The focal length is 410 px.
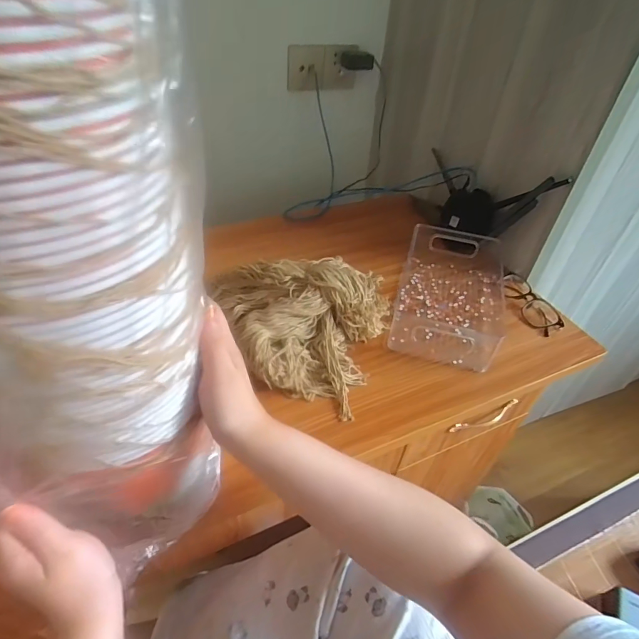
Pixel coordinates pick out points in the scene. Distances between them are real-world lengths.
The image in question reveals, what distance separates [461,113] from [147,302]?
0.798 m

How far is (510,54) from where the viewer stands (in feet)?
2.255

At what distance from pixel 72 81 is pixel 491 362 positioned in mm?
563

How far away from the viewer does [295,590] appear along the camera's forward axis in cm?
47.7

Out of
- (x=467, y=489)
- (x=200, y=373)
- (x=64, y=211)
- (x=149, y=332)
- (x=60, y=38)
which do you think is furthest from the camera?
(x=467, y=489)

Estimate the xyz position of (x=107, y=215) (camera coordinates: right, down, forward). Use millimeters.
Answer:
(-106, -52, 205)

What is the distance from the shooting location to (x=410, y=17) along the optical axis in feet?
2.835

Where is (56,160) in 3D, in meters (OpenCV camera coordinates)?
(-0.113, -0.068, 0.176)

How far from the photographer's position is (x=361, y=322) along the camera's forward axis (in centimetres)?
58.8

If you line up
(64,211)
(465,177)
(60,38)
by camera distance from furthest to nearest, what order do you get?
(465,177), (64,211), (60,38)

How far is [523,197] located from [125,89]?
2.204 ft

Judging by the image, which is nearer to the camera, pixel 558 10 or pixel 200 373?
pixel 200 373

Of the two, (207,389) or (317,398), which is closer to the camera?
(207,389)

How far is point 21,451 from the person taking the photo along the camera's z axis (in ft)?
0.904

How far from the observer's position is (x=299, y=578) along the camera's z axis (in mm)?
487

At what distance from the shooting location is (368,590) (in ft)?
1.469

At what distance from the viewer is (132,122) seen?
7.64 inches

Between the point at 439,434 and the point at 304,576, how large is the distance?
285mm

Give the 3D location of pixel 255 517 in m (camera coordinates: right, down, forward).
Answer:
(-0.098, 0.303, 0.626)

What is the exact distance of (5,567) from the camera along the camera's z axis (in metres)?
0.296

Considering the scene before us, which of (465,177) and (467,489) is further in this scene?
(467,489)

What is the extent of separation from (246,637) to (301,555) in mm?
99

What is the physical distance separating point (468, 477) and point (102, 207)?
97.6 centimetres
